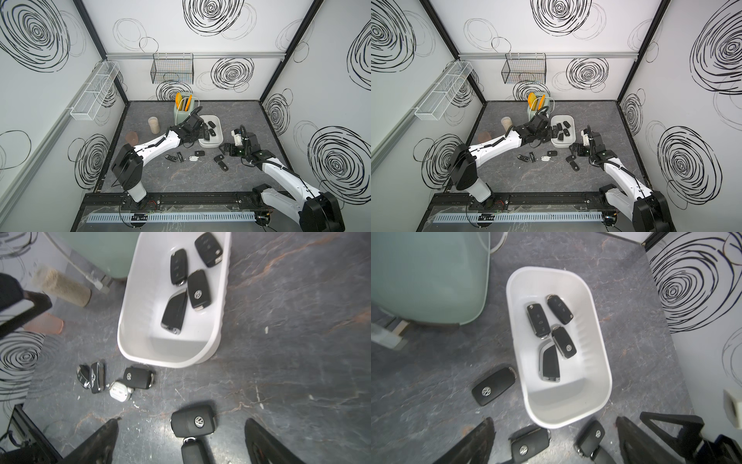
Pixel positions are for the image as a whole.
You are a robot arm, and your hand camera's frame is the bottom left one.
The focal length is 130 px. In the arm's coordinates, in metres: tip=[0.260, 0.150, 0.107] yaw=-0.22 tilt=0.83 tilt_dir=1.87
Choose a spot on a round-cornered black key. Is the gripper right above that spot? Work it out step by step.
Round-cornered black key: pixel (192, 421)
Where the gripper would land: (216, 401)
Offset right in the image ~ -0.029 m
Offset up in the image ~ -0.025 m
Image right, in the arm's axes = (cos(yaw), sin(yaw)) = (cos(-0.22), sin(-0.22)) = (0.976, -0.218)
Image up, in the arm's axes = (-sin(yaw), cos(yaw)) = (0.218, 0.976)
Move = offset right * image right + offset up * image up = -0.029 * (0.976, -0.218) + (-0.025) * (0.218, 0.976) = (-0.034, -0.018) m
New position = tip + move = (0.260, 0.150) + (-0.034, -0.018) = (0.226, 0.132) m
Length of the move = sqrt((-0.034)**2 + (-0.018)**2) = 0.038 m
Lined up (within 0.02 m)? 0.038 >= 0.02, so no
